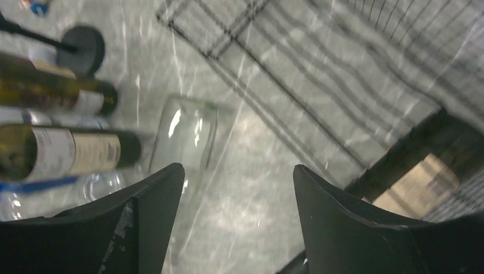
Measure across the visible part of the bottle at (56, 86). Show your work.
Actual size: about 6.5 cm
Edge pixels: (51, 109), (60, 68)
Apparent size = sqrt((60 - 51)^2 + (109 - 68)^2) = 42 px
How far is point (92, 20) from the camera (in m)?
0.505
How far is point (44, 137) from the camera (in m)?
0.301
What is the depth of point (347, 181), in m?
0.351
